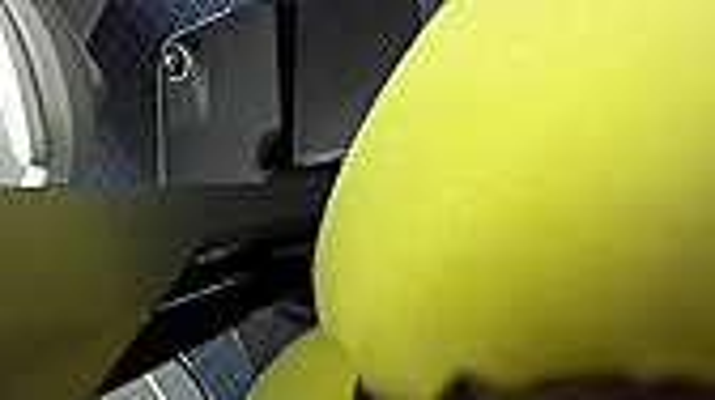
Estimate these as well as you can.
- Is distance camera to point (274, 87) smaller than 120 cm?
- yes
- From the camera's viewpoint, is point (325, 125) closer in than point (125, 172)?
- yes
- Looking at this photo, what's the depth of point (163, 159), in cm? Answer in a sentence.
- From the look of it, point (163, 159) is 59.0 cm from the camera.
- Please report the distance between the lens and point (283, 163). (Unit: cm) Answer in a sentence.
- In camera coordinates, point (283, 163) has a depth of 49.4 cm.
